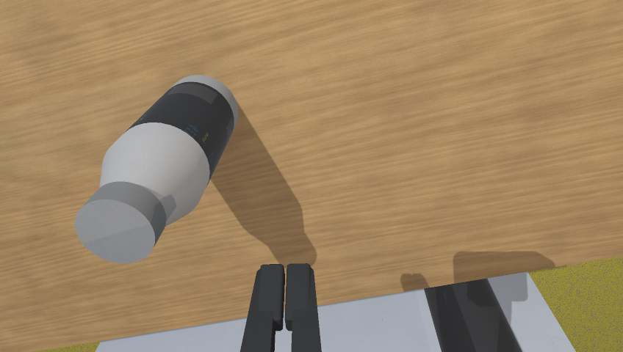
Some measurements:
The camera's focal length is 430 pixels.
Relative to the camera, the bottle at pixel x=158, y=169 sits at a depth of 17.5 centimeters.
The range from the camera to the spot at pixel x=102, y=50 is 25.9 centimeters.
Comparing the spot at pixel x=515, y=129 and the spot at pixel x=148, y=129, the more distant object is the spot at pixel x=515, y=129.
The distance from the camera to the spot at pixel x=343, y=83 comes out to 26.5 centimeters.
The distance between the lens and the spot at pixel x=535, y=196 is 30.1 centimeters.
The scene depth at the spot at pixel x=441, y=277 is 33.9 centimeters.
